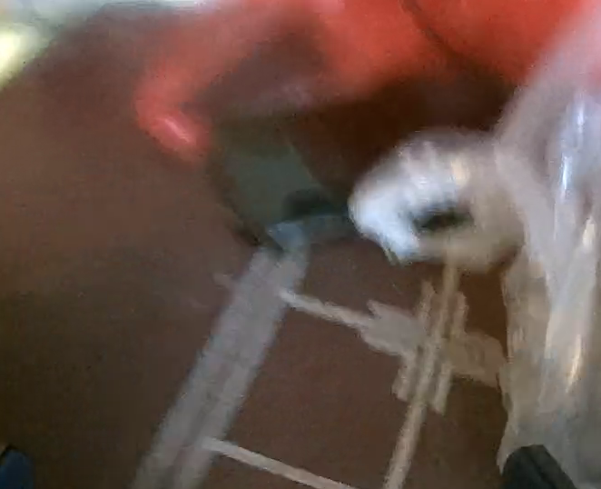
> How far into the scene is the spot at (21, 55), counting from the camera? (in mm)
285
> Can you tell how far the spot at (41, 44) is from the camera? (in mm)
291
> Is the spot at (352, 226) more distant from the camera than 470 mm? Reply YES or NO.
NO
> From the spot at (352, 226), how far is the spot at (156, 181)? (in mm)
77
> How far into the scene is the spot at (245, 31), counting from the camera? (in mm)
218
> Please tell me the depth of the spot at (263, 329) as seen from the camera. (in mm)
169
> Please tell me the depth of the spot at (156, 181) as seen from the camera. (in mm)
209
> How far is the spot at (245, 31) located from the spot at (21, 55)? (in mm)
156
